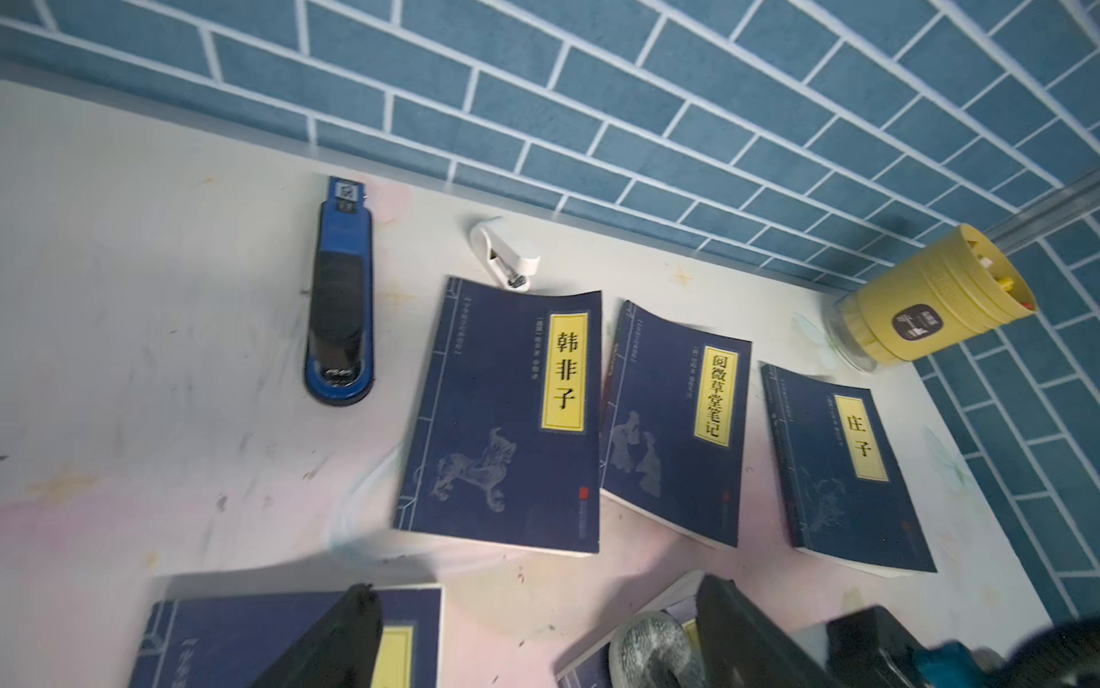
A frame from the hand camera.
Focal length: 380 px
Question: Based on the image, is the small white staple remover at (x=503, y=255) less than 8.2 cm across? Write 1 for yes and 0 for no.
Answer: 1

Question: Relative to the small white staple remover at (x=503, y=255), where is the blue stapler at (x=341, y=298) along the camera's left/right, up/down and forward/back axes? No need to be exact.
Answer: left: 8 cm, down: 5 cm, back: 10 cm

